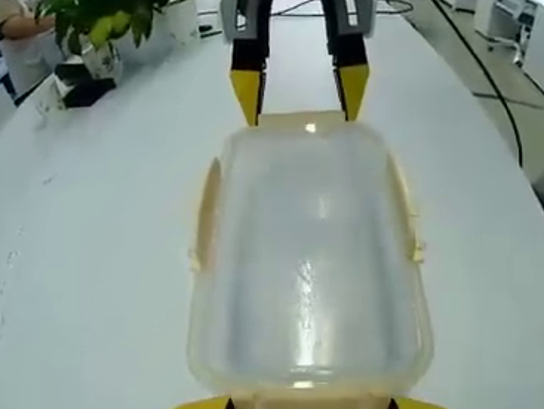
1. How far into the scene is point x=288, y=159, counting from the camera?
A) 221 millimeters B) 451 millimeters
A)
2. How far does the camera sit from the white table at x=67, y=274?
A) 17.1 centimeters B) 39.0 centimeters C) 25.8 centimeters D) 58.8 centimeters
C)
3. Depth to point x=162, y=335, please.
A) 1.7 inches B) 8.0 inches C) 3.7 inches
B)
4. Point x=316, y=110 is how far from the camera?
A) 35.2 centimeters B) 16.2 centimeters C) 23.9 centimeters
A)
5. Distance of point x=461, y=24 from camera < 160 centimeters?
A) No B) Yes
A)
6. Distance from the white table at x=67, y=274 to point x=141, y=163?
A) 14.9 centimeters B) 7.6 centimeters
A)
